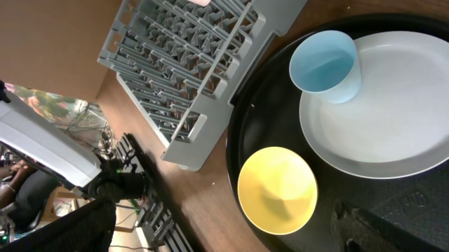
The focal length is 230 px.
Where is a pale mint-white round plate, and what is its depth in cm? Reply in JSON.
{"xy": [377, 135], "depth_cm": 29.1}
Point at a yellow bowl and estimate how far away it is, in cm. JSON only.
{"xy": [276, 187], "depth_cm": 36.2}
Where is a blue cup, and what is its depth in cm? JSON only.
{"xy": [325, 66], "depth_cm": 31.6}
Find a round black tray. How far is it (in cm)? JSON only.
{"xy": [409, 199], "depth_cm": 26.2}
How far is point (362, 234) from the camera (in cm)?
7.4
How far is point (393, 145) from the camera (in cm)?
27.9
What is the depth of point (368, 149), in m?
0.295
